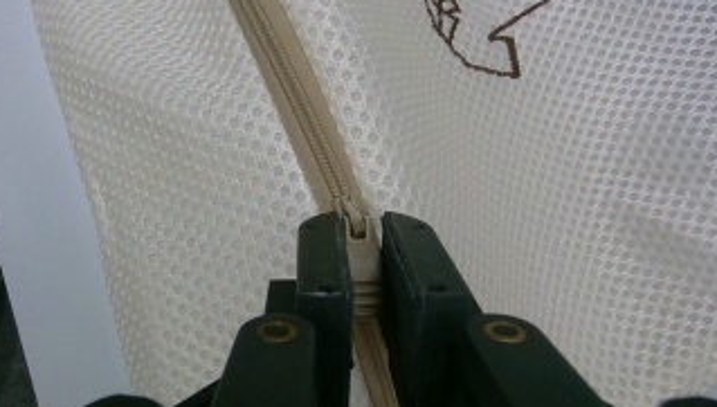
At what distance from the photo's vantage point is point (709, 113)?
0.130 meters

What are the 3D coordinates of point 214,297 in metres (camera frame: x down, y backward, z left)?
(0.020, -0.100, 0.030)

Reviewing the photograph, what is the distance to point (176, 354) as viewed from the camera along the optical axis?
10.2 cm

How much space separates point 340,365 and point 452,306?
19 mm

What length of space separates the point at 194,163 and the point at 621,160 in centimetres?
10.9

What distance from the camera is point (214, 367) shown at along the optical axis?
100 mm

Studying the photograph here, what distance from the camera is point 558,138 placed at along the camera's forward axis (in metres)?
0.147

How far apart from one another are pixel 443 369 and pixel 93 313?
4.37 inches

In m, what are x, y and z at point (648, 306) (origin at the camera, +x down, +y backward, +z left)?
(0.029, -0.144, -0.082)

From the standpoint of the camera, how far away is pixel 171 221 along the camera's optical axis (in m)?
0.106

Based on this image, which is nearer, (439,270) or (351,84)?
(439,270)

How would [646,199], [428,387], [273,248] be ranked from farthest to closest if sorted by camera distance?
[646,199] → [273,248] → [428,387]

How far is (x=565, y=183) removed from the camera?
14.5 cm

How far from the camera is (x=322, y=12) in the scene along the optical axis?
0.108 meters

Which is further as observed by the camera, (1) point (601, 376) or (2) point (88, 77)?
(1) point (601, 376)

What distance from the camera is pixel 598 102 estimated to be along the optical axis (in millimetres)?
147

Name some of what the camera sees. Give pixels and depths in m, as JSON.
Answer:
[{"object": "zipper", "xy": [286, 77], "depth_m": 0.103}]

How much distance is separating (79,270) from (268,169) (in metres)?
0.082
